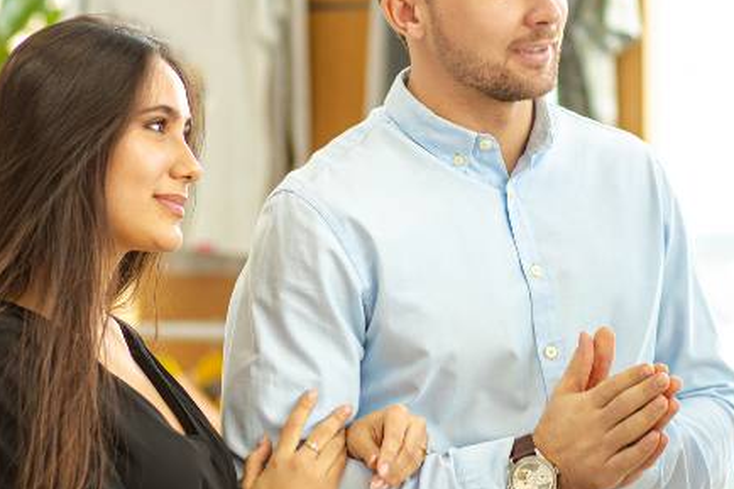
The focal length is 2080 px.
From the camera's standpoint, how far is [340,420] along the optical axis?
6.53 feet

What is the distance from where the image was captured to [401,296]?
81.1 inches

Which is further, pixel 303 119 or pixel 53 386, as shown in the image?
pixel 303 119

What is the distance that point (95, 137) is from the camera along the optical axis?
203 centimetres

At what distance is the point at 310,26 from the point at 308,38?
0.11 feet

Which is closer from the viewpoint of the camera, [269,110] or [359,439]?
[359,439]

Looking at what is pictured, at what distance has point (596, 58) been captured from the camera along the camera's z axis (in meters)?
4.65

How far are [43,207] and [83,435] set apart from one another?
238mm

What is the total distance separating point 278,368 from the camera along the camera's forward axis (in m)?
2.02

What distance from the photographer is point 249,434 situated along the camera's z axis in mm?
2059

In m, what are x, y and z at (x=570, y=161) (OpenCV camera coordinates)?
(0.22, -0.09, 2.19)

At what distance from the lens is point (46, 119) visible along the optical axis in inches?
79.9

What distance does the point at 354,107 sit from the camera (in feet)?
17.1

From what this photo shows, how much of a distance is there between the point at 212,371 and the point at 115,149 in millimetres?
2866

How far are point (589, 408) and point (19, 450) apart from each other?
513mm

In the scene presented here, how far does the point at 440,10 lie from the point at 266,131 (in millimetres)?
2986

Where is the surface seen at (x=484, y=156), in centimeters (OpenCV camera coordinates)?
(12, -9, 215)

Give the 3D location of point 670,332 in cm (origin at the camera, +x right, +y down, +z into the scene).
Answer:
(33, 9, 223)

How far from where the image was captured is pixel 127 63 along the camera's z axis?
2.06m

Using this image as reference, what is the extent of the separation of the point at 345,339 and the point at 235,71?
310cm

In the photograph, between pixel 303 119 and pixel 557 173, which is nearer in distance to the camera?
pixel 557 173
